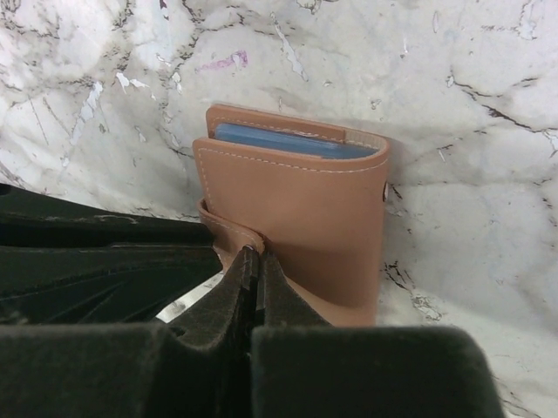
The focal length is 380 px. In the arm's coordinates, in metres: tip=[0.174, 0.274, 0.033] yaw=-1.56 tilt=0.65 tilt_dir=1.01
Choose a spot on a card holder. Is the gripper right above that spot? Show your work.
Card holder: pixel (295, 210)
Where the gripper would land: (288, 233)
Offset right in the picture ≈ 0.013 m
Offset up in the picture ≈ 0.026 m
Picture right, in the arm's axes = (cos(yaw), sin(yaw)) = (cos(-1.56), sin(-1.56)) = (0.011, -1.000)
Picture up, in the arm's axes = (-sin(yaw), cos(yaw)) = (1.000, 0.011)
Move = offset right · picture right + offset up · picture up = 0.013 · (0.011, -1.000) + 0.026 · (1.000, 0.011) = (0.026, -0.013) m
New position = tip + move = (0.174, 0.274) + (0.026, -0.013) = (0.200, 0.261) m
Distance to move = √(0.026² + (-0.013)²) = 0.029 m
Lined up (within 0.02 m)? 0.029 ≥ 0.02, so no
